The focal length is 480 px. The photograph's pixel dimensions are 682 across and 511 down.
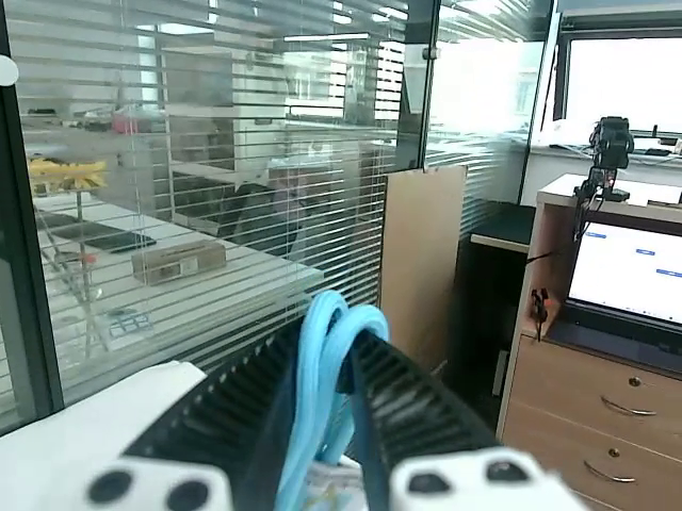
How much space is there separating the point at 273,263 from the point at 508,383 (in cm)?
70.9

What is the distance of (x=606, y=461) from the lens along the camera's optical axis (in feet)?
3.887

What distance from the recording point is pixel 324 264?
1100mm

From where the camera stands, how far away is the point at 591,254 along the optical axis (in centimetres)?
127.6

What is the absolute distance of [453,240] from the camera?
5.174 feet

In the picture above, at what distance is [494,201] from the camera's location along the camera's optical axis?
1.888 metres

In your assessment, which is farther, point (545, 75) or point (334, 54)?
point (545, 75)

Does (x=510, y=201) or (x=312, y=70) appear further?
(x=510, y=201)

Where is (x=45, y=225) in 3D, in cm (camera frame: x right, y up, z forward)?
(-38.7, 3.9, 61.0)

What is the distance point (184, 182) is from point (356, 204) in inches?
18.59

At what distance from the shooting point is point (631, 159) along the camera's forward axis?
193.2cm

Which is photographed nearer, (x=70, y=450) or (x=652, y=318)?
(x=70, y=450)

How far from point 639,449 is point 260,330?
0.934 metres

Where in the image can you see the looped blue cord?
[331, 318]

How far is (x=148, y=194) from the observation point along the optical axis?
719mm

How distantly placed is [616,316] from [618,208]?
38.4 centimetres

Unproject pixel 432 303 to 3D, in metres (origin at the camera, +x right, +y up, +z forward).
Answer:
(0.258, -0.154, 1.532)

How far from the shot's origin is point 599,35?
201.5 centimetres
